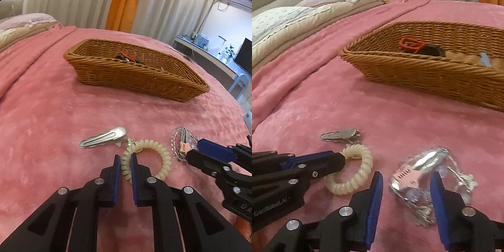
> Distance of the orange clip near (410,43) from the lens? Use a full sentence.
The photo places the orange clip near (410,43) at a depth of 23.7cm.
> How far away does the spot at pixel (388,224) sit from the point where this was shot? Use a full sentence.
The distance between the camera and the spot at pixel (388,224) comes out to 12.1cm.
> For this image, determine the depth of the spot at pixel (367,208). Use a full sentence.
Seen from the camera, the spot at pixel (367,208) lies at a depth of 8.1cm.
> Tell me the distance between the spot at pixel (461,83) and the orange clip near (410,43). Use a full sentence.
The distance of the spot at pixel (461,83) from the orange clip near (410,43) is about 10.5cm.
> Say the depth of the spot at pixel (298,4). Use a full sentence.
Along the camera's viewing axis, the spot at pixel (298,4) is 84.1cm out.
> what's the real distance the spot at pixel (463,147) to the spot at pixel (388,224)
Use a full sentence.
From the spot at pixel (463,147) to the spot at pixel (388,224) it is 9.5cm.
